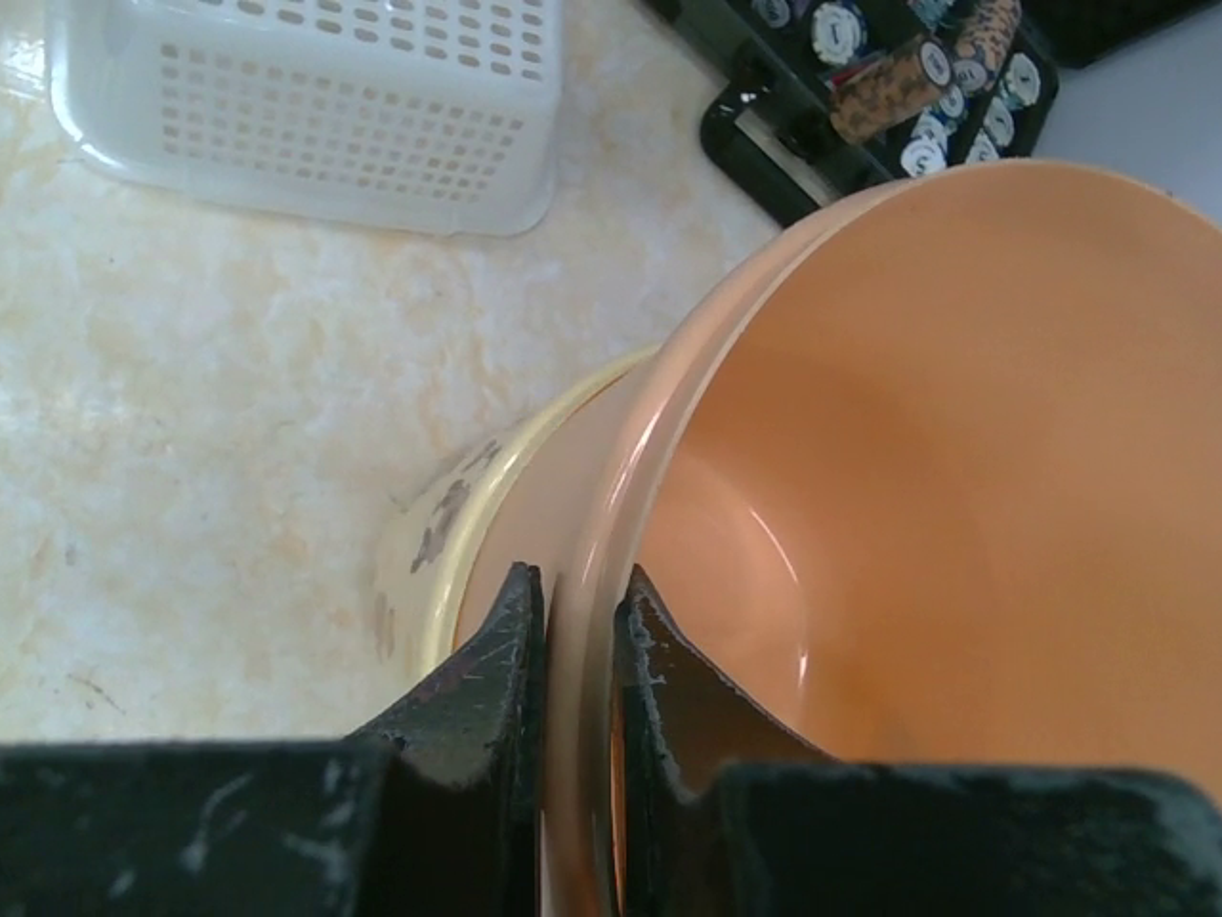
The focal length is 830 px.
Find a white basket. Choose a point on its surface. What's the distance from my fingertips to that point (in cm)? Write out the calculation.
Where the fingertips would meet: at (589, 578), depth ~ 14.9 cm
White basket: at (333, 109), depth ~ 38.6 cm
Ahead = object depth - fingertip depth = 38.6 - 14.9 = 23.7 cm
Right of the fingertips ~ -12.7 cm
Down from the fingertips ~ -18.7 cm
Straight-line distance = sqrt(ahead**2 + right**2 + down**2) = sqrt(23.7**2 + (-12.7)**2 + (-18.7)**2) = 32.8 cm
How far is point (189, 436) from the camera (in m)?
0.421
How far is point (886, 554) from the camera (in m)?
0.267
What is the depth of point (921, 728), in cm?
26.3
